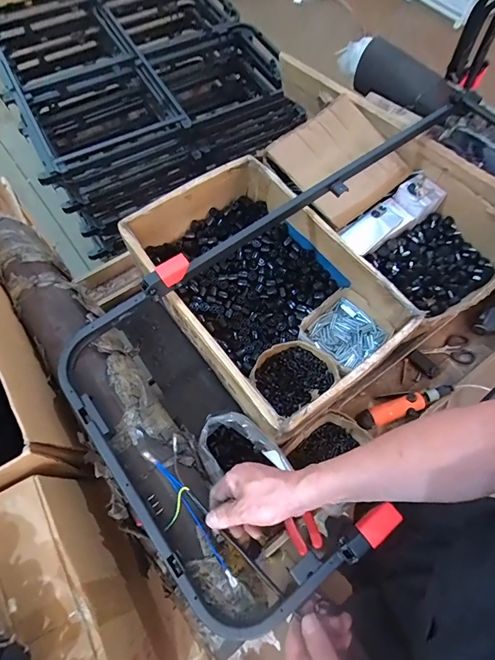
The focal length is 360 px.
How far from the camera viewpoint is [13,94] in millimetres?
1421

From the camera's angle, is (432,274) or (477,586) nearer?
(477,586)

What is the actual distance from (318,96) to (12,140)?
196.7 centimetres

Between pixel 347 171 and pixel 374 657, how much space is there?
807 millimetres

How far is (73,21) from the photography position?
1770mm

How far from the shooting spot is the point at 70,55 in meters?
1.920

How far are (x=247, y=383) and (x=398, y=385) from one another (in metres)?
0.411

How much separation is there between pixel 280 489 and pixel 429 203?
2.467ft

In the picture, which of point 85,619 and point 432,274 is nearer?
point 85,619

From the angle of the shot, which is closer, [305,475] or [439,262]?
[305,475]

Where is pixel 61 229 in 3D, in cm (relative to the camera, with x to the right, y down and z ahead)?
(-93.2, -50.3, 182.6)

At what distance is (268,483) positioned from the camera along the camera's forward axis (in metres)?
0.445

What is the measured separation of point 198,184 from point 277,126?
3.943 ft

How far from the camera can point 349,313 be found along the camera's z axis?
0.811 meters

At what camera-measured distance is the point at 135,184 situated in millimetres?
1785

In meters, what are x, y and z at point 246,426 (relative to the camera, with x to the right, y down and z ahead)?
(-0.002, 0.172, 0.652)

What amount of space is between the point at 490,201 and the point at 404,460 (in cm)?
69.5

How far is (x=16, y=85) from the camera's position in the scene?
1.411 meters

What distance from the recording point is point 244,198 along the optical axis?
90.3cm

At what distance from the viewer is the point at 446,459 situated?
1.272ft

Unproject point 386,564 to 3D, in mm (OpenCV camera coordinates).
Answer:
(225, 379, 589)

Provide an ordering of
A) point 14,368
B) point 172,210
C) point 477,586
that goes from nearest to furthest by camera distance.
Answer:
1. point 477,586
2. point 14,368
3. point 172,210

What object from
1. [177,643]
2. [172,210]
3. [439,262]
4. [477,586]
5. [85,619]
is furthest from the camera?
[439,262]
